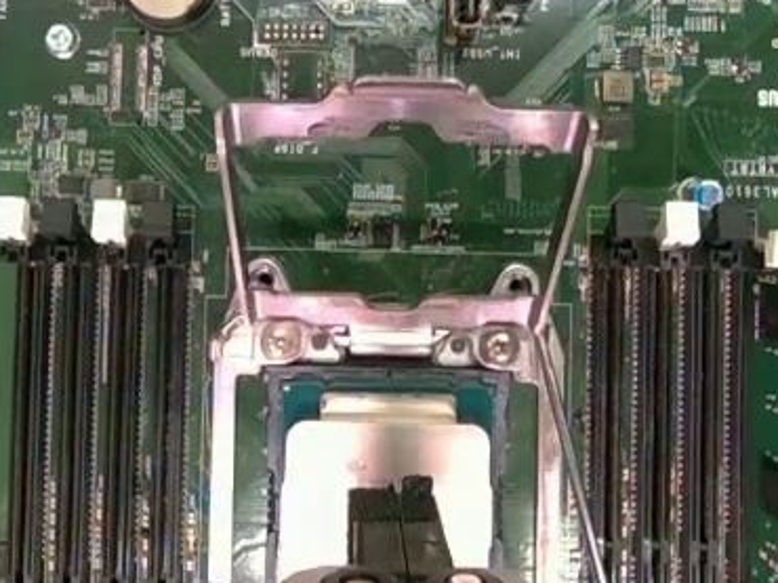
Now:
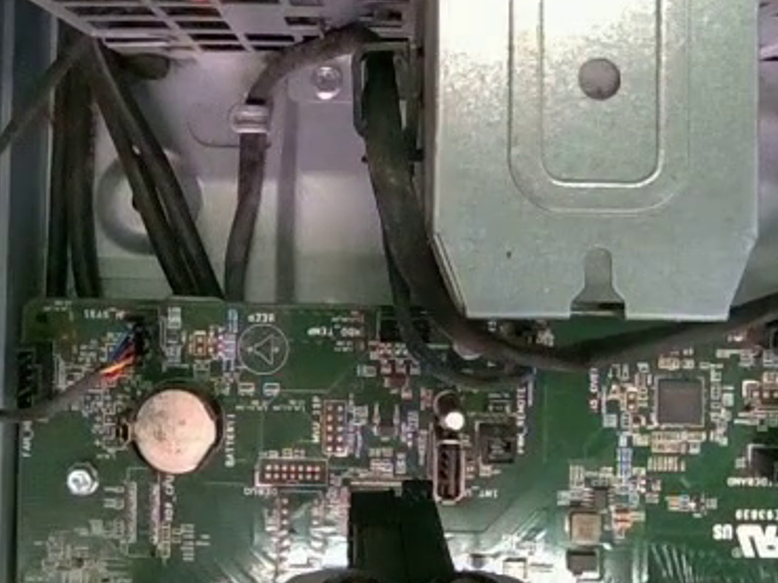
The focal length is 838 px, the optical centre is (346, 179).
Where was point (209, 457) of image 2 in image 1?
[202, 7]
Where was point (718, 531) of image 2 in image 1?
[763, 97]
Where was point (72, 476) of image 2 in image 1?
[51, 33]
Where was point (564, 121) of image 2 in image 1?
out of view
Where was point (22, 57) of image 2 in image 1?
out of view
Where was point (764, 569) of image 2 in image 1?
out of view
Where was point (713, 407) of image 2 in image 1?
out of view
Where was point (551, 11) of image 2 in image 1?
out of view
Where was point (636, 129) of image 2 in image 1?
out of view
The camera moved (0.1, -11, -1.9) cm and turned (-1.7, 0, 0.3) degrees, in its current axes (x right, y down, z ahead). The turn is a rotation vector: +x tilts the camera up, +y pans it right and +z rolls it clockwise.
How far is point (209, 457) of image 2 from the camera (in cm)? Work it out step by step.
Match in image 1: (202, 7)
Lens distortion: small
With the camera's turn undone = (202, 7) rotated by (1.7, 0, -0.3) degrees = (200, -18)
Shift in y = -18 - 457 = -475 px
Pixels from centre = -18 - 179 = -197 px
Depth = (focal length * move down - pixels from centre * move ahead) / shift = (838 * (-11) - (-197) * (-1.9)) / (-475) = (-9218 - 374.3) / (-475) = -9592.3 / (-475) = 20.2 cm
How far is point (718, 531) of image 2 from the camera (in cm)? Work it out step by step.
Match in image 1: (763, 97)
Lens distortion: small
With the camera's turn undone = (763, 97) rotated by (1.7, 0, -0.3) degrees = (764, 70)
Shift in y = 70 - 531 = -461 px
Pixels from centre = 70 - 179 = -109 px
Depth = (focal length * move down - pixels from centre * move ahead) / shift = (838 * (-11) - (-109) * (-1.9)) / (-461) = (-9218 - 207.1) / (-461) = -9425.1 / (-461) = 20.4 cm
